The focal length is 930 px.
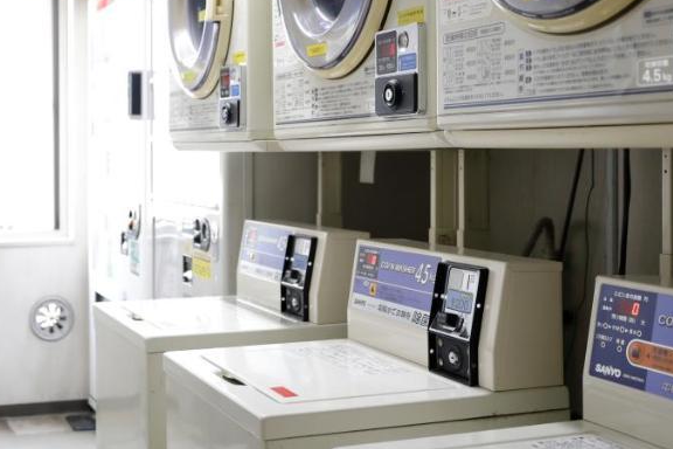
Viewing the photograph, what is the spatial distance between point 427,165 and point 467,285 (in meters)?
1.00

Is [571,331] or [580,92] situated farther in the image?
[571,331]

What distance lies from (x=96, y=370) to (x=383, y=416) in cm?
131

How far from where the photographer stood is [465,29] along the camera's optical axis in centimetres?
153

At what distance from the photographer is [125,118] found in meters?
4.02

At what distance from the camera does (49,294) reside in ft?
16.6

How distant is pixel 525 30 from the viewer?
141 centimetres

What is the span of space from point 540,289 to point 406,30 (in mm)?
535

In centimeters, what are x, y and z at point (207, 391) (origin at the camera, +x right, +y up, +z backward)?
(-25, -31, -178)

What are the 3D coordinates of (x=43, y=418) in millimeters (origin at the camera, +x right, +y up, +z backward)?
(-1598, -1060, -5007)

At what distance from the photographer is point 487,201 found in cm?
234

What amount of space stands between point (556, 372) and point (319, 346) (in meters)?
0.51

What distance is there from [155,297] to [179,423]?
1579 mm

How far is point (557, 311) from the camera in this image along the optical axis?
1817 mm

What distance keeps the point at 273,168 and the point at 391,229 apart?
398 millimetres

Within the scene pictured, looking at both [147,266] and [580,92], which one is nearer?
[580,92]

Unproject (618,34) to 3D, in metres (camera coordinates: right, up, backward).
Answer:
(0.35, 0.24, -1.24)

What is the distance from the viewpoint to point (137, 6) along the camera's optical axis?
3.80 meters

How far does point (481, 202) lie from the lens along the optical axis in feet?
7.26

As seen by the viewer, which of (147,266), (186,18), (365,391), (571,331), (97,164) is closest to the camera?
(365,391)

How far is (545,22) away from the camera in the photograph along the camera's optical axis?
1.34 metres

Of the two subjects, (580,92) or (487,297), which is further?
(487,297)

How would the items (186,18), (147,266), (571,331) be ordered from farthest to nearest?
(147,266), (186,18), (571,331)
